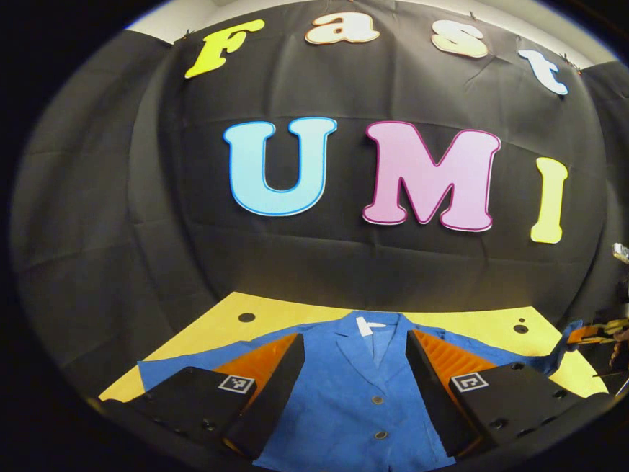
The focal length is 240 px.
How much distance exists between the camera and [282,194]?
62.9 centimetres

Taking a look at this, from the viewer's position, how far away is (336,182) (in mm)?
584

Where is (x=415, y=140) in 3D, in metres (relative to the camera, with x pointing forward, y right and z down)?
(0.493, 0.244, -0.277)

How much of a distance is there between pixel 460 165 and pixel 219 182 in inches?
27.73

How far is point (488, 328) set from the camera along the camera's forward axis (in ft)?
1.63

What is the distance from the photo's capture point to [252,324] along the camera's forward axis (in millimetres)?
606

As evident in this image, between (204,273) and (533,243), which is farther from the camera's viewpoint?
(204,273)

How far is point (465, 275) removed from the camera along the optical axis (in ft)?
1.84

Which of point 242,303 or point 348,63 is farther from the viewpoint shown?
point 242,303

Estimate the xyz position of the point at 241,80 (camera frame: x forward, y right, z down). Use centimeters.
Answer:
(55.1, -26.4, -55.6)

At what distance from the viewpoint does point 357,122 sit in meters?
0.52

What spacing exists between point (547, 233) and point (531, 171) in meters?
0.24

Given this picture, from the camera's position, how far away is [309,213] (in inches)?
24.80

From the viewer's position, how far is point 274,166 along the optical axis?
0.61 m

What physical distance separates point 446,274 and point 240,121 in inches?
31.77

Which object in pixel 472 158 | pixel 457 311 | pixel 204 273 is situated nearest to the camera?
pixel 472 158

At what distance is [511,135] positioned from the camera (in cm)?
40.1

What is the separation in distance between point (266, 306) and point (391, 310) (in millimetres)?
403

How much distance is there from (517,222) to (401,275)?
0.40 m

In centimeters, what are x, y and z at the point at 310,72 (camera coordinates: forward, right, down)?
(49.9, -3.6, -52.4)

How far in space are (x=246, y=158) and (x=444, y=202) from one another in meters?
0.57

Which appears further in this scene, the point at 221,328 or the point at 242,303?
the point at 242,303

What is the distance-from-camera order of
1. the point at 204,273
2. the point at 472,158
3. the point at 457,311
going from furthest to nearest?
1. the point at 204,273
2. the point at 457,311
3. the point at 472,158
